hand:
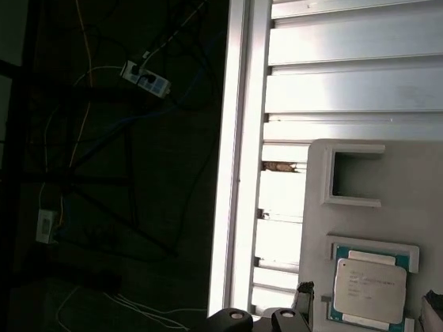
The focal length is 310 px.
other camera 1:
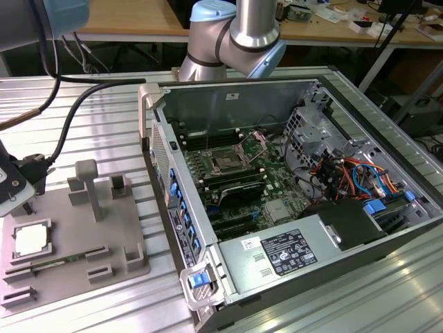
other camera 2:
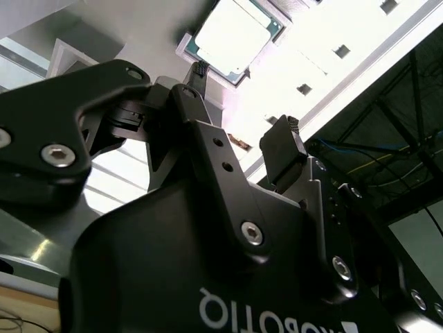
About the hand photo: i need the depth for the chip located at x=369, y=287 I'd estimate 187 millimetres.
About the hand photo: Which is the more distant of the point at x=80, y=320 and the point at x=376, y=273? the point at x=80, y=320
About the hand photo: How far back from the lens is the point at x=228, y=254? Roughly 235 millimetres.
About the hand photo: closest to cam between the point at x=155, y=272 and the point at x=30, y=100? The point at x=155, y=272 is nearer the lens.
